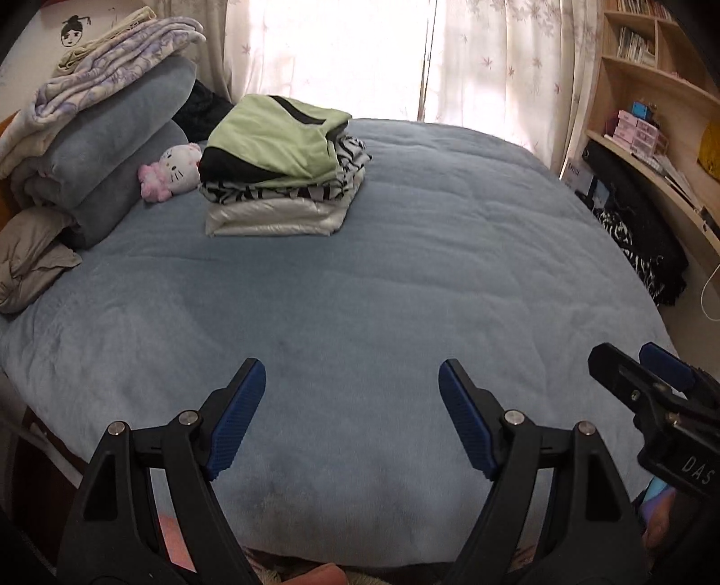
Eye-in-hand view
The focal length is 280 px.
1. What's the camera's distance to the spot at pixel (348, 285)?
48.3 cm
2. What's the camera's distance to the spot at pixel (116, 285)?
45.1 cm
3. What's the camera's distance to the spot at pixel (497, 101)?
128.5 cm
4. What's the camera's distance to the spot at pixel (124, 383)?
30.3 cm
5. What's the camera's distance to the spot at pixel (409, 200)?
69.4 cm
